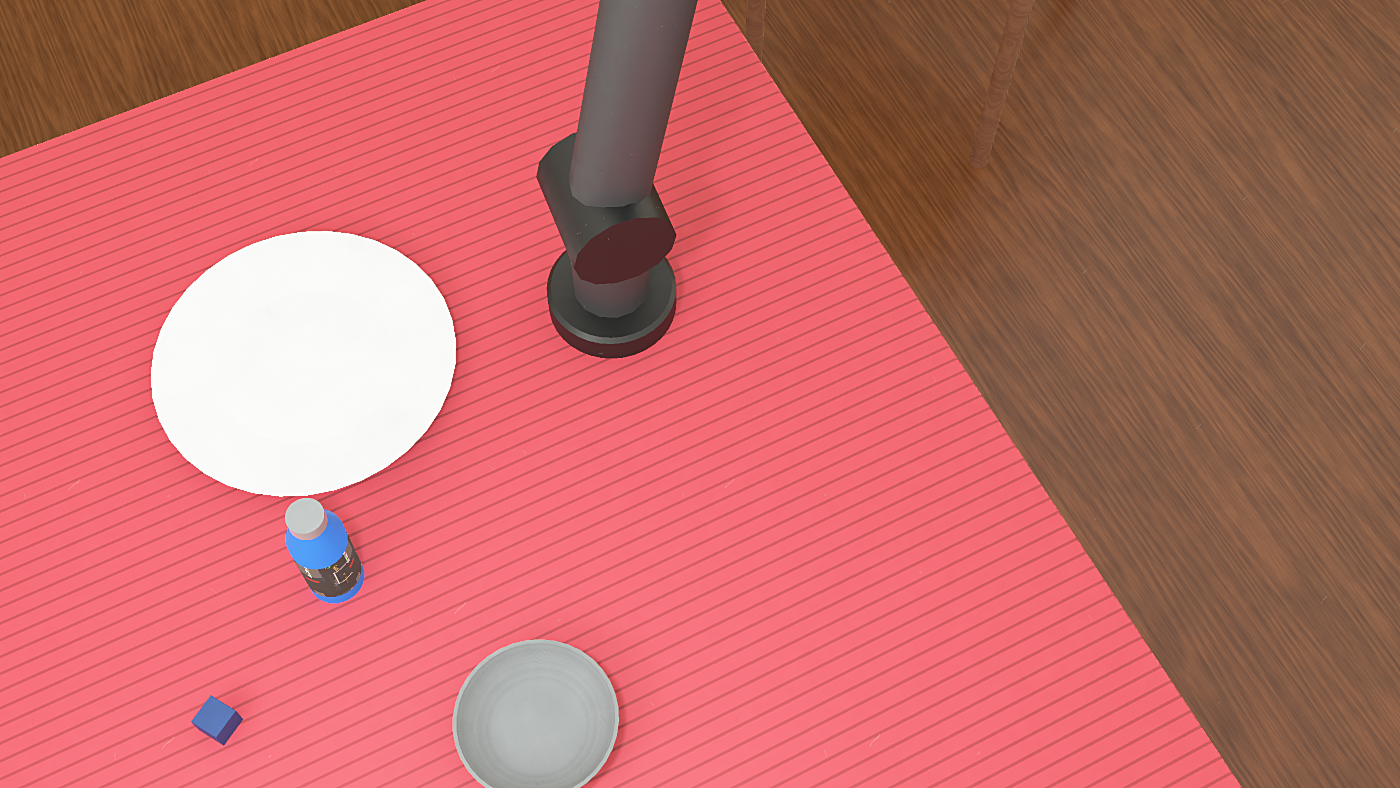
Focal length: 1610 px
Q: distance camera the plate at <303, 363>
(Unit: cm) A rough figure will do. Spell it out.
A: One hundred forty-four centimetres
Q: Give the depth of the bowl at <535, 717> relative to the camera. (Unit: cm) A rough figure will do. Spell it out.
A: One hundred thirty centimetres
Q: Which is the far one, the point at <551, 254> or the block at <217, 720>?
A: The point at <551, 254>
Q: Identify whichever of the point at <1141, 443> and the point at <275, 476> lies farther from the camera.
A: The point at <1141, 443>
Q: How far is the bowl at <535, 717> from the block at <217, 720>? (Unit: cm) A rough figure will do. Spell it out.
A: Twenty-five centimetres
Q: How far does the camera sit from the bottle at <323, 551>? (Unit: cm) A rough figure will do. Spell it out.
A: One hundred twenty-six centimetres
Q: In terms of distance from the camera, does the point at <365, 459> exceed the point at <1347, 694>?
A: Nope
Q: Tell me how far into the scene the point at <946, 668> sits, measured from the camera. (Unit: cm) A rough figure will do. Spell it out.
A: One hundred thirty-two centimetres
